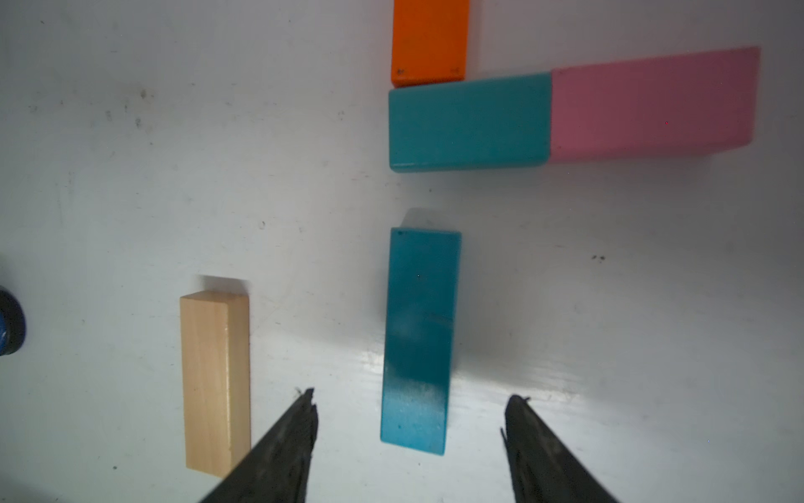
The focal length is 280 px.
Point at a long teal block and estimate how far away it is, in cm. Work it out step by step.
Position in the image: (417, 326)
Endpoints: (410, 448), (426, 230)
Size in pixels = √((426 − 410)² + (448 − 230)²) = 219 px
True size ≈ 8.9 cm
Distance from the camera = focal length × true size ÷ size in pixels = 280 × 8.9 ÷ 219 = 11.4 cm
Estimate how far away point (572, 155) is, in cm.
10.1
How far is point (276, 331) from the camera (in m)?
0.15
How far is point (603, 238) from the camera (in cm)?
11.1
